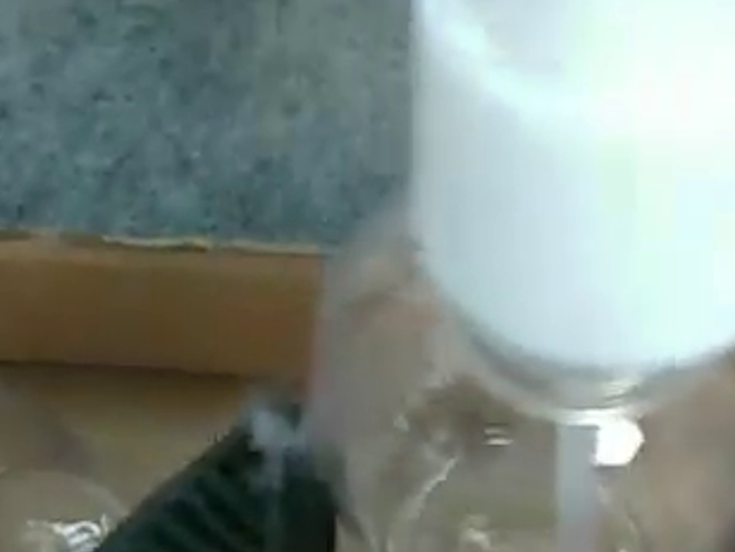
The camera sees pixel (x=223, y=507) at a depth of 0.10 m.
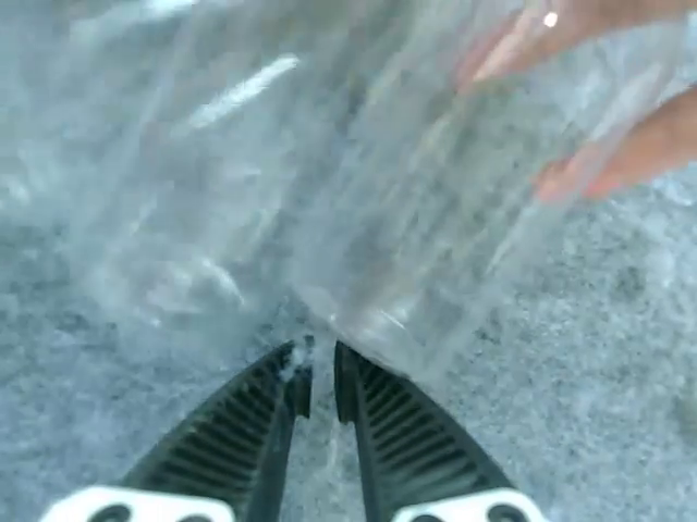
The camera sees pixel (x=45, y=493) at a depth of 0.12 m.
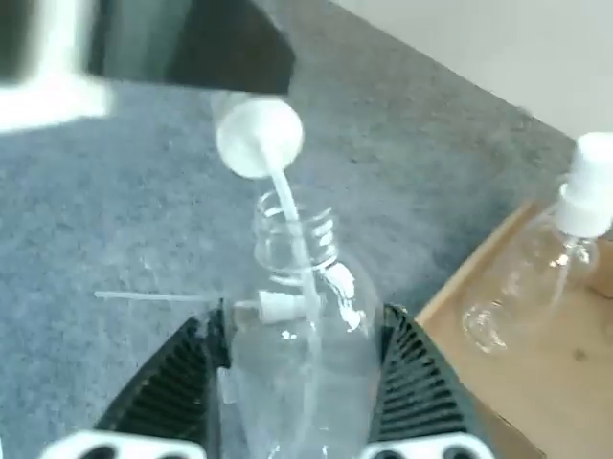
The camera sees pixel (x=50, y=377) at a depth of 0.24 m.
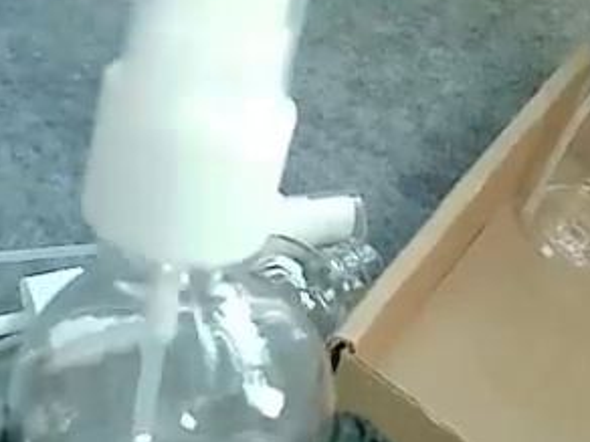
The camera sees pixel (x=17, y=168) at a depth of 0.29 m.
